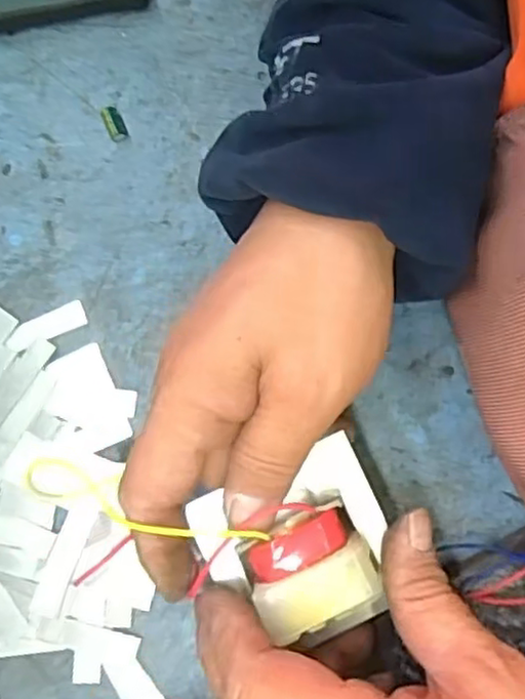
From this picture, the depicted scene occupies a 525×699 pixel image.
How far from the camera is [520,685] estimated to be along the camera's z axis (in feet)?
0.720

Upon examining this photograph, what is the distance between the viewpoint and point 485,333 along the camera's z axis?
0.818ft

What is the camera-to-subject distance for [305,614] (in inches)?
9.79

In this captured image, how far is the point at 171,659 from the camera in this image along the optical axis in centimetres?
30.4

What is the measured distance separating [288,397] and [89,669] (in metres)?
0.162

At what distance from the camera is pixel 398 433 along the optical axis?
313 millimetres

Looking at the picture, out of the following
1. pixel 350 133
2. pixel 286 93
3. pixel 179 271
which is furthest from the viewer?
pixel 179 271

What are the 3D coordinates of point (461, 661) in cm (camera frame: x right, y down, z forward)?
(6.4, 9.8, 22.7)

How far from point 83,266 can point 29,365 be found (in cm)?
5.1

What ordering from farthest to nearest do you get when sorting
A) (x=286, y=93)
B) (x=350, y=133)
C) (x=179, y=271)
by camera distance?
(x=179, y=271), (x=286, y=93), (x=350, y=133)

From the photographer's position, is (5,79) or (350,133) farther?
(5,79)

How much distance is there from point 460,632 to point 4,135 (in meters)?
0.291

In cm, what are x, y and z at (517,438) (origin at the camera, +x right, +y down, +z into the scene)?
(9.0, 3.0, 24.4)

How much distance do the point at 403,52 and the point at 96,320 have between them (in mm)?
179

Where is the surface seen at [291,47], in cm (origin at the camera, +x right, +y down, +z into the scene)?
(1.1, -11.5, 25.2)

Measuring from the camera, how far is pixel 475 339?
25.7cm

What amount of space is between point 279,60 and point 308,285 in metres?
0.097

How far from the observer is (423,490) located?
0.310 meters

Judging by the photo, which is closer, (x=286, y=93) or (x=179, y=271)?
(x=286, y=93)

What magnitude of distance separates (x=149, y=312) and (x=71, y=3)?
156 millimetres

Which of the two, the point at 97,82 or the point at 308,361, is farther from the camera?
the point at 97,82

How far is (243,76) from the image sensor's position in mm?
334

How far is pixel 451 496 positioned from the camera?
1.014ft
